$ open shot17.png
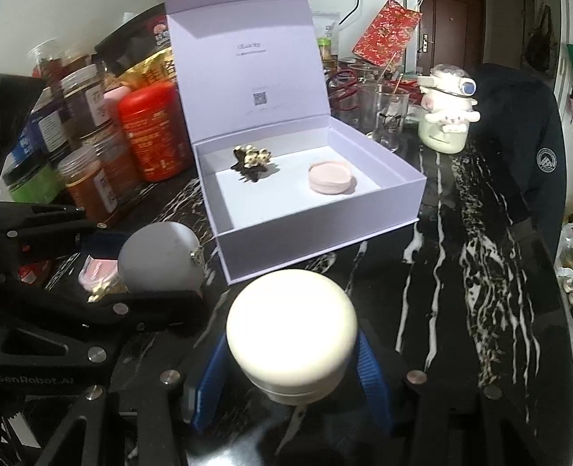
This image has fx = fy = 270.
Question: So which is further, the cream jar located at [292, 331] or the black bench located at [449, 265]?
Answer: black bench

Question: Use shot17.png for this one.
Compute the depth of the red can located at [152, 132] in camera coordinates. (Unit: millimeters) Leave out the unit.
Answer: 358

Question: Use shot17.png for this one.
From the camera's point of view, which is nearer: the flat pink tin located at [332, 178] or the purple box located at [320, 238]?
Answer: purple box

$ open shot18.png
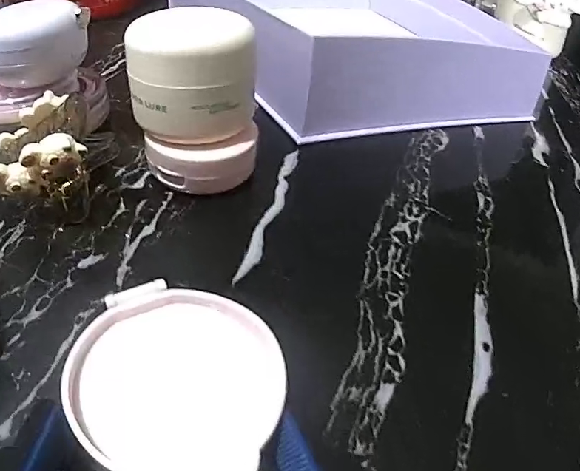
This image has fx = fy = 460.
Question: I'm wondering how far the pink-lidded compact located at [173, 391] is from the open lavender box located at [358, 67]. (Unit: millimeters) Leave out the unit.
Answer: 180

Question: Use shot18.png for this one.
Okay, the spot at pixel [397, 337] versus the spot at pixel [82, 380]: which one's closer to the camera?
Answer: spot at pixel [82, 380]

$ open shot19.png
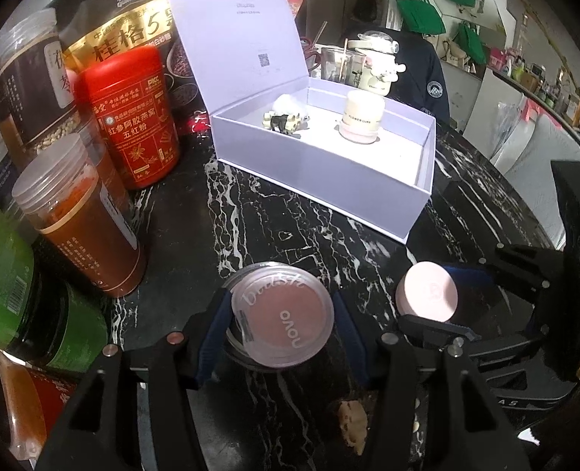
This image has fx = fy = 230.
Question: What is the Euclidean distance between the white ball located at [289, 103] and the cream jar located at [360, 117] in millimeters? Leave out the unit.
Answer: 95

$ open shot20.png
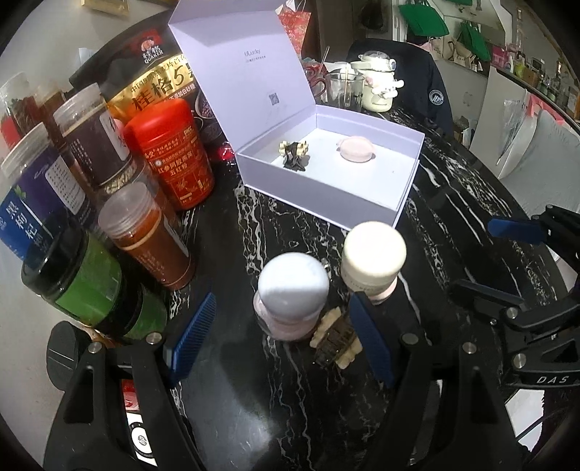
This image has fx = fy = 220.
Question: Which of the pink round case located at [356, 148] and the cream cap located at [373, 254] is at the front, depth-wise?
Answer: cream cap

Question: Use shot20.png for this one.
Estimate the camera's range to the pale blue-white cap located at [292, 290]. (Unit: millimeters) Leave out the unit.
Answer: 142

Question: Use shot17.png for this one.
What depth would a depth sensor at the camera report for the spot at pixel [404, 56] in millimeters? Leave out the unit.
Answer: 789

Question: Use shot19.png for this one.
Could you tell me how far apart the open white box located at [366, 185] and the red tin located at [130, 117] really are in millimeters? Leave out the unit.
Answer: 223

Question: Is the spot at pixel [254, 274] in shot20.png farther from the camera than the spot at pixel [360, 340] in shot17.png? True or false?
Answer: true

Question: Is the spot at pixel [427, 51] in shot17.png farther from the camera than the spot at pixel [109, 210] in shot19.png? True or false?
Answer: true

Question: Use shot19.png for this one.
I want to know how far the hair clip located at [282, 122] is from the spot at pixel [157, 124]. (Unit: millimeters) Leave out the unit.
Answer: 134

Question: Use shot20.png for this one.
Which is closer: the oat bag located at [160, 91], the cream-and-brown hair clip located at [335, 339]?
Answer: cream-and-brown hair clip

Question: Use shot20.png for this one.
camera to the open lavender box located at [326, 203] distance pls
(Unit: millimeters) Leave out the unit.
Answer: 256

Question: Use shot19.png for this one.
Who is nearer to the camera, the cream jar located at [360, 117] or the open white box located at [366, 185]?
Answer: open white box

